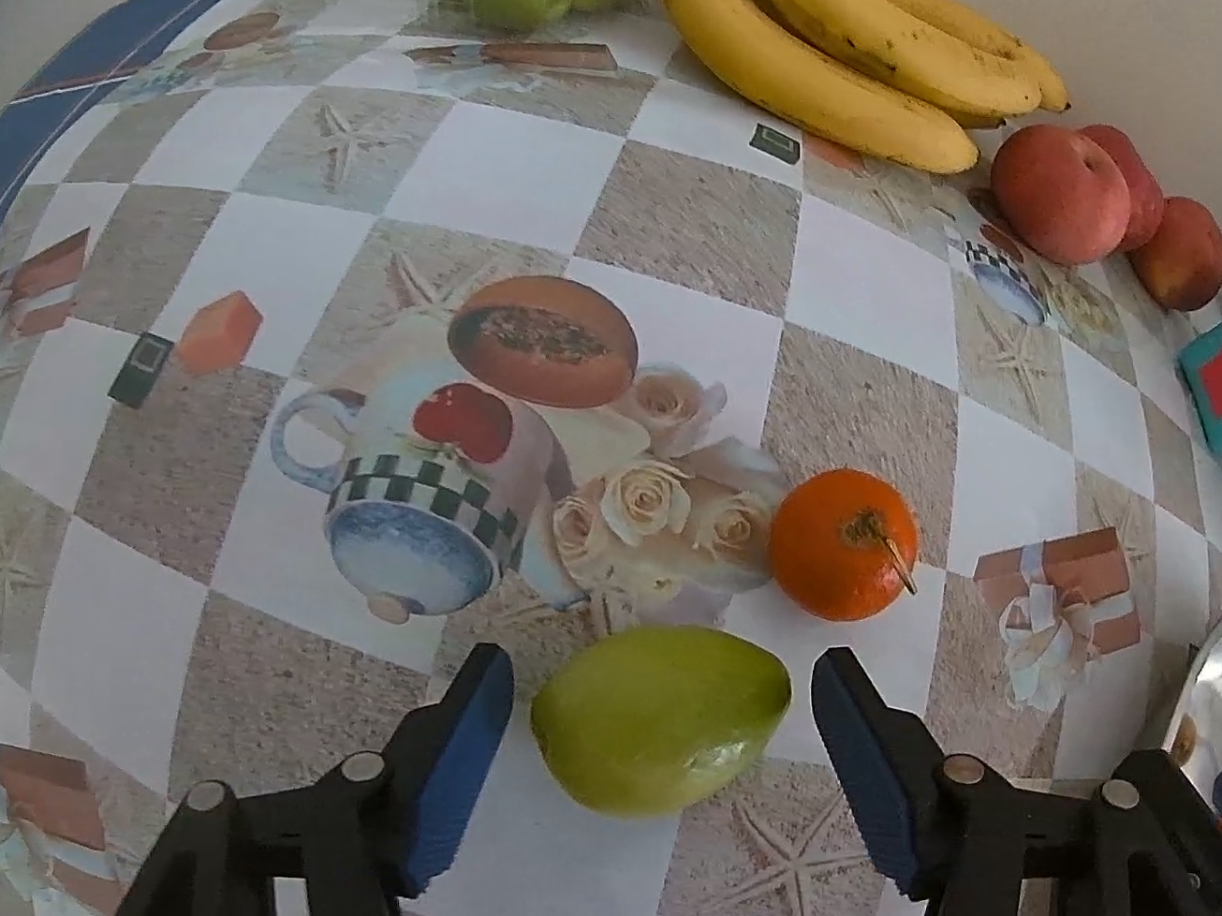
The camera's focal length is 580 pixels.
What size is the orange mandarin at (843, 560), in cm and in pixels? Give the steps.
True span ≈ 3.7 cm
Endpoints: (843, 467), (843, 622)
Apparent span = 622 - 467 = 155 px
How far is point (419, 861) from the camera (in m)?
0.061
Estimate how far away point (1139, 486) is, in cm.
19.3
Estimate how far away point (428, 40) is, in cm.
18.4
